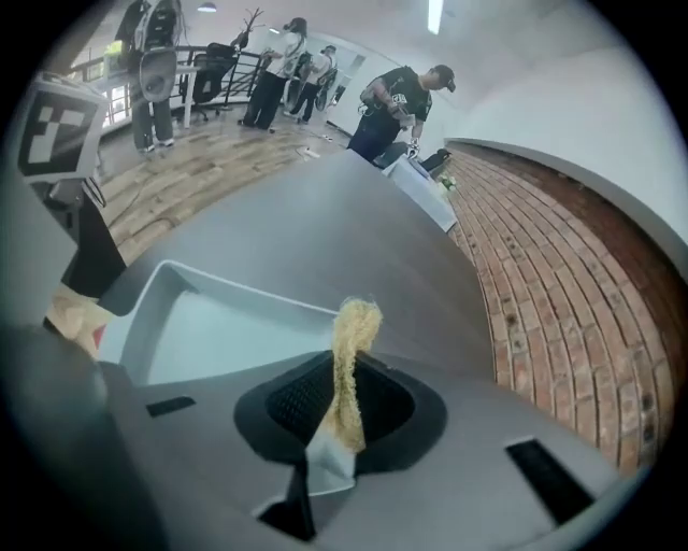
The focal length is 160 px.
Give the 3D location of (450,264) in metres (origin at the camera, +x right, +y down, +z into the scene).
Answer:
(0.360, -0.027, 0.477)

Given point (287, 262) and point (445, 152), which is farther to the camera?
point (445, 152)

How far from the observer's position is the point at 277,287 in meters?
0.177

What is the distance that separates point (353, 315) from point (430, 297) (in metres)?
0.272

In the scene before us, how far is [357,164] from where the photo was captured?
483mm

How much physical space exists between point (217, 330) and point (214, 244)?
9.9 cm

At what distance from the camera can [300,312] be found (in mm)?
145

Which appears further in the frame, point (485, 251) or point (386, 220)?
point (485, 251)

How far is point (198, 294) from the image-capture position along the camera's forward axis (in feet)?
0.405

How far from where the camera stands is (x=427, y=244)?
44.0 centimetres

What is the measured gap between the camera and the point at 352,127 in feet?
10.028

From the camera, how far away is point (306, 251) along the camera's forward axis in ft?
0.723

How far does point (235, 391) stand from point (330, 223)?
25.9cm

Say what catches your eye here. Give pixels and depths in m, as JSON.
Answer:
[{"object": "scrubber", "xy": [345, 359], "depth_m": 0.100}]

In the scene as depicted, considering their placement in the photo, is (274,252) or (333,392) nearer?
(333,392)

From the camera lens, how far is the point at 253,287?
0.162 meters

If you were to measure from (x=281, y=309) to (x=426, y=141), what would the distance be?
4084mm

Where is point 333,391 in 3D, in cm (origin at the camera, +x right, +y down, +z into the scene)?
(-0.5, 8.2, 9.8)
